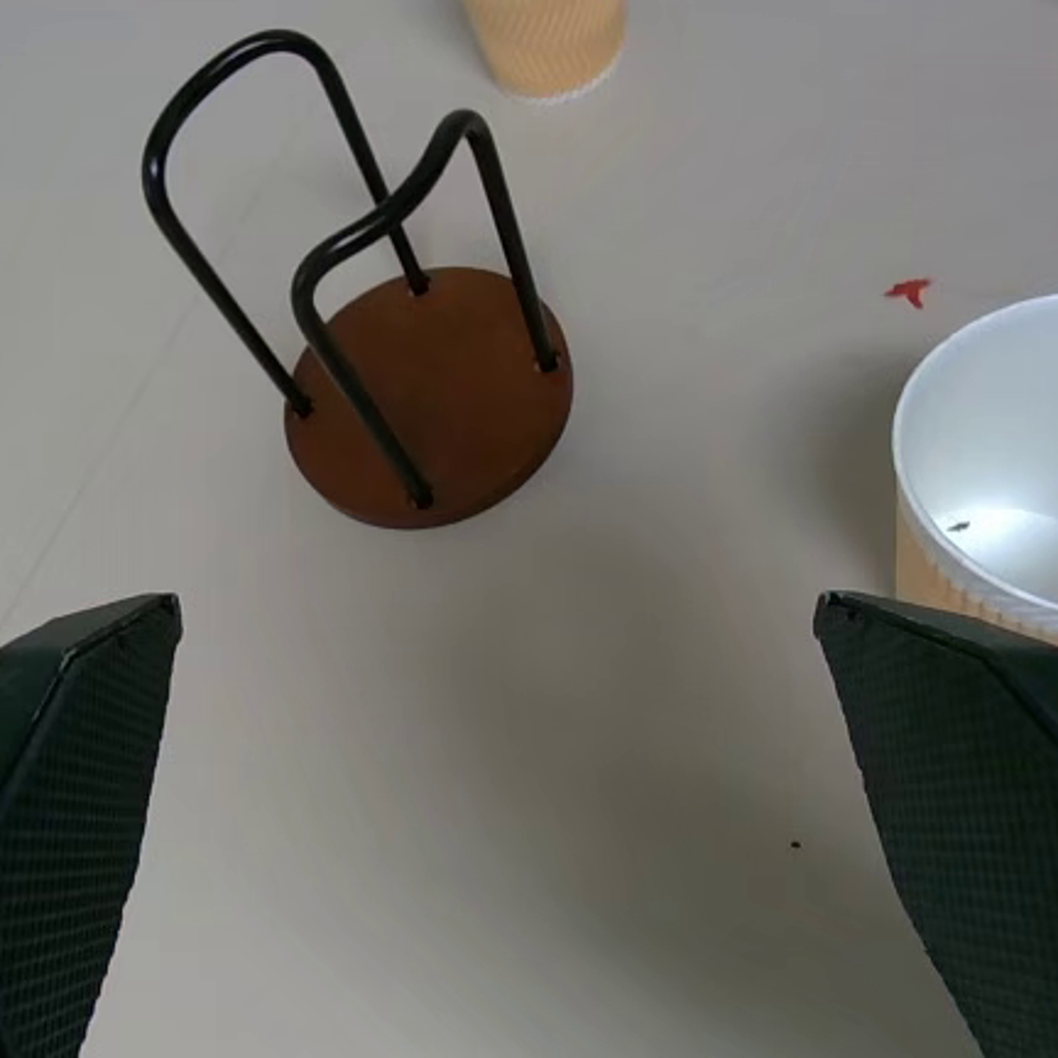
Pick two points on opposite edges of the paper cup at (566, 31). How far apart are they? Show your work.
True size ~ 5.6 cm
Opposite edges: (476, 31), (623, 31)
Apparent size = 623 - 476 = 147 px
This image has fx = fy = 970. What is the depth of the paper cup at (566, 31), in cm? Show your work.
Depth = focal length * true size / apparent size = 970 * 5.6 / 147 = 37.0 cm
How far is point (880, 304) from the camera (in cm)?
30.2
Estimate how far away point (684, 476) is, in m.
0.302
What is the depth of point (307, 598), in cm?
32.8
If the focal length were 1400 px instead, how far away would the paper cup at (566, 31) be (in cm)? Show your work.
Depth = focal length * true size / apparent size = 1400 * 5.6 / 147 = 53.3 cm
